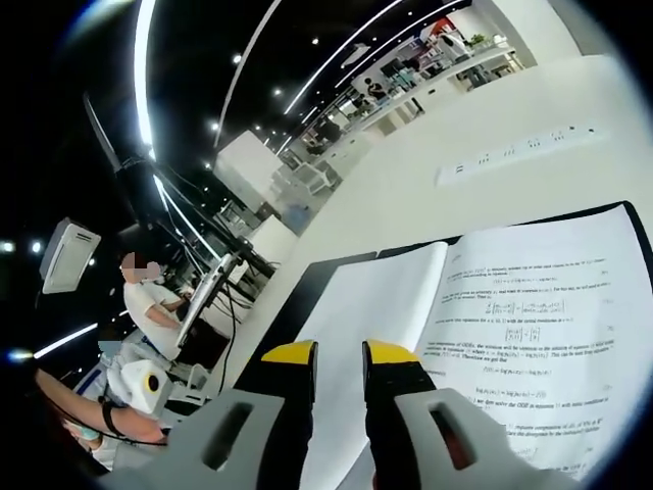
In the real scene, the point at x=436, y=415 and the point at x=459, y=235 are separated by seven inches, point to point.
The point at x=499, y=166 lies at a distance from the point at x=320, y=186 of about one hundred twenty-two inches.
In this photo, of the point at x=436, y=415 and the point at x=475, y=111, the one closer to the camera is the point at x=436, y=415.
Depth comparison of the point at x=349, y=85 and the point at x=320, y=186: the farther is the point at x=349, y=85.
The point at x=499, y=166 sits eight inches from the camera.
